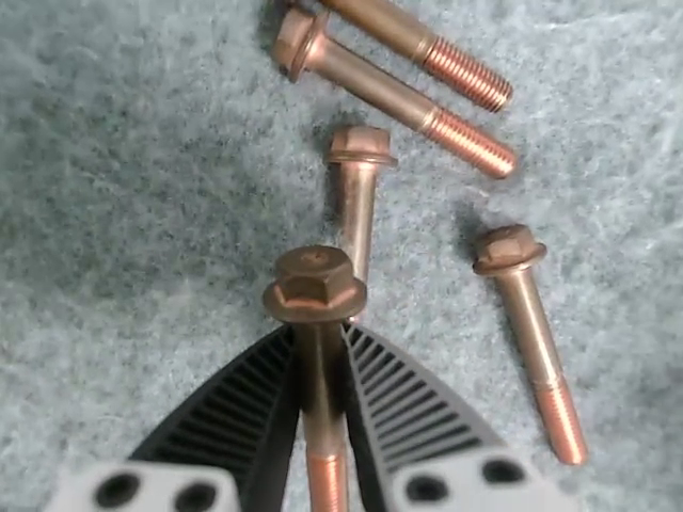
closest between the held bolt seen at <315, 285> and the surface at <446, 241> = The held bolt seen at <315, 285>
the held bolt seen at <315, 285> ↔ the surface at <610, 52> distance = 4.7 inches
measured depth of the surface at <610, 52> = 5.8 inches
